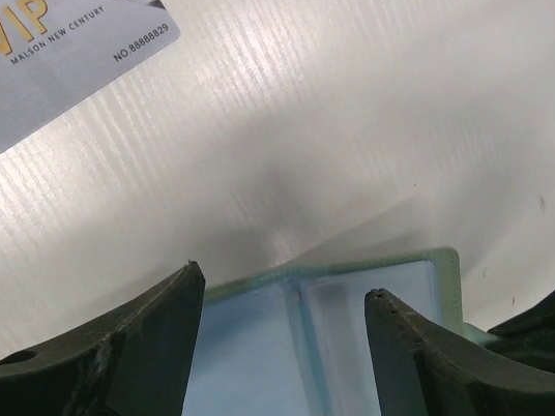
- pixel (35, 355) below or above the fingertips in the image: below
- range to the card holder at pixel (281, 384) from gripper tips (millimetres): 66
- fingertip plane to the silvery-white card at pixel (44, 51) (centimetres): 6.6
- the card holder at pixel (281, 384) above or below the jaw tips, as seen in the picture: below
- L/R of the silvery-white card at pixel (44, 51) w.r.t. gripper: left
